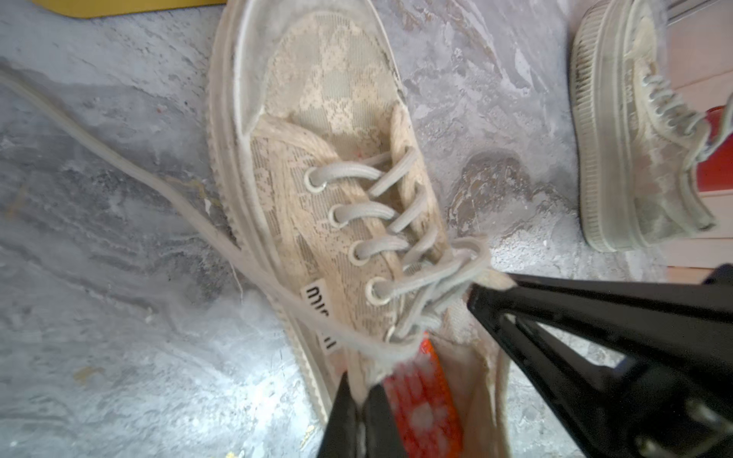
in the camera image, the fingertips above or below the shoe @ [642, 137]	below
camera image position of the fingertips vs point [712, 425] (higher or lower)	higher
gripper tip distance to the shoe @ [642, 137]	33.7 centimetres
